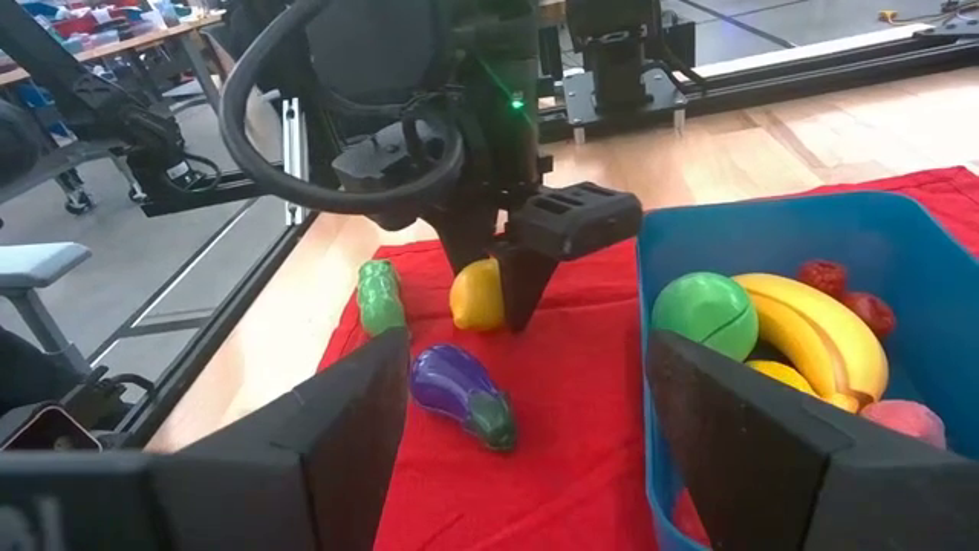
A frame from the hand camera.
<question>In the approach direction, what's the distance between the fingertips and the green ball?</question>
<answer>4.4 inches.</answer>
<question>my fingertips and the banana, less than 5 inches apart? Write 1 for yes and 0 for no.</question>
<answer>0</answer>
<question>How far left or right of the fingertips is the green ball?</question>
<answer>Right 3.5 inches.</answer>
